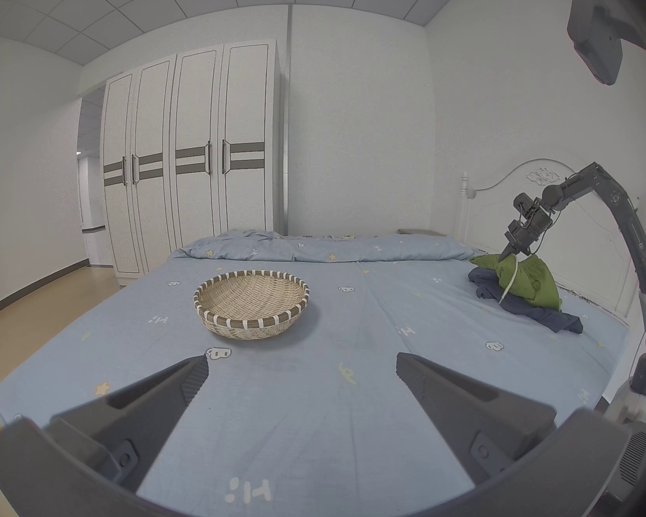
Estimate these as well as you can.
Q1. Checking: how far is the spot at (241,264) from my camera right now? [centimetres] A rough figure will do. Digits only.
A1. 85

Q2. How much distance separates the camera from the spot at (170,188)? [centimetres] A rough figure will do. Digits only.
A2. 121

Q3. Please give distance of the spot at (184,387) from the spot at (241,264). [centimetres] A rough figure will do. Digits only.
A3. 84

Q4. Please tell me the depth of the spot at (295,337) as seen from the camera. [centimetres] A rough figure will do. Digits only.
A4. 42

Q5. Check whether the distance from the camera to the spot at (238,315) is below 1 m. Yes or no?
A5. yes

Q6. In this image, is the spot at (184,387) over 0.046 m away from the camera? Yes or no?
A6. yes

